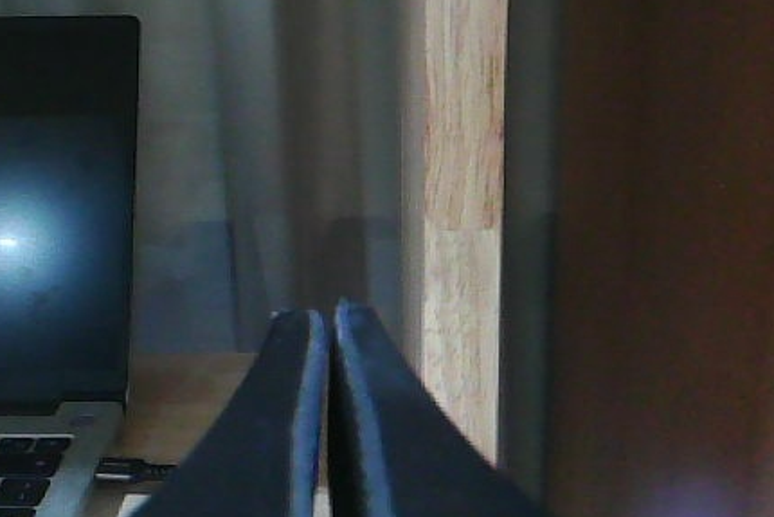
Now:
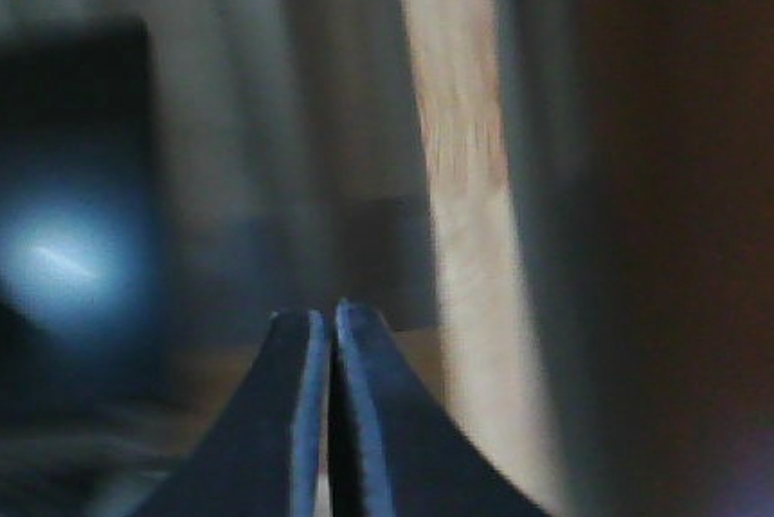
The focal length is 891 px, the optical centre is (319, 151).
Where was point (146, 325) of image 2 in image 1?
[109, 316]
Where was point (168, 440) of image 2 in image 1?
[122, 431]
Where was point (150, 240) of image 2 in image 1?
[121, 232]
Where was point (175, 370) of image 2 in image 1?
[133, 363]
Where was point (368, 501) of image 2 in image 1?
on the gripper
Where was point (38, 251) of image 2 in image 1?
[7, 234]
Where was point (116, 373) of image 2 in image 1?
[73, 362]
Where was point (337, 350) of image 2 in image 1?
on the gripper
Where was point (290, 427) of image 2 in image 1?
on the gripper
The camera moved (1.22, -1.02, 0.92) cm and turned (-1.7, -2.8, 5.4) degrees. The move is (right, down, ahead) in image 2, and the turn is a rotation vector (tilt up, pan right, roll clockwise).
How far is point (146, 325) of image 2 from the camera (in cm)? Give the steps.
Same point in image 1: (109, 316)
Lens distortion: small
Without the rotation = (109, 316) rotated by (1.7, 2.8, -5.4) degrees = (170, 304)
Parallax in x = 170 - 146 = 24 px
Pixels from centre = 170 - 319 = -149 px
Depth = (focal length × move right - pixels from centre × move ahead) / parallax = (891 × 1.22 - (-149) × 0.92) / 24 = (1087.02 - (-137.08)) / 24 = 1224.1 / 24 = 51.0 cm
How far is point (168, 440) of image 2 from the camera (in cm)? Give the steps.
Same point in image 1: (122, 431)
Lens distortion: small
Without the rotation = (122, 431) rotated by (1.7, 2.8, -5.4) degrees = (194, 415)
Parallax in x = 194 - 168 = 26 px
Pixels from centre = 194 - 319 = -125 px
Depth = (focal length × move right - pixels from centre × move ahead) / parallax = (891 × 1.22 - (-125) × 0.92) / 26 = (1087.02 - (-115)) / 26 = 1202.02 / 26 = 46.2 cm
